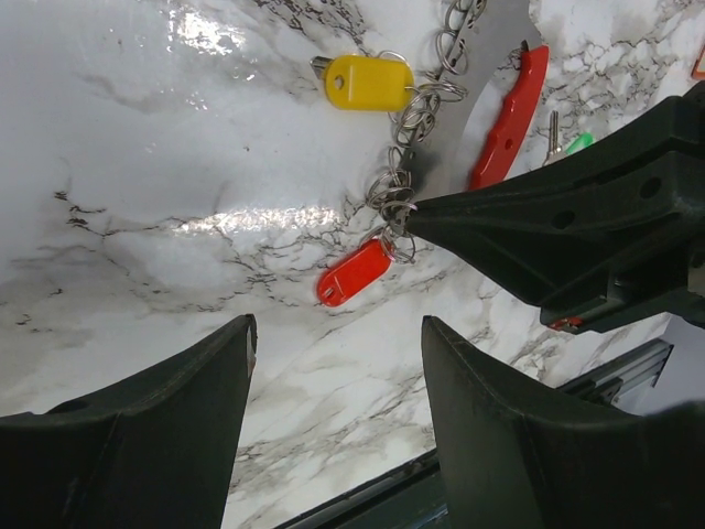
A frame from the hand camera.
[request] A vertical partition drawn in the image halfway between the curved red handle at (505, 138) and the yellow-tagged key at (360, 83) splits the picture in two. Which part holds the curved red handle: left or right?
[reply] Right
[request] If the gripper moved a little to the left in this view, would it get closer to the curved red handle?
[reply] No
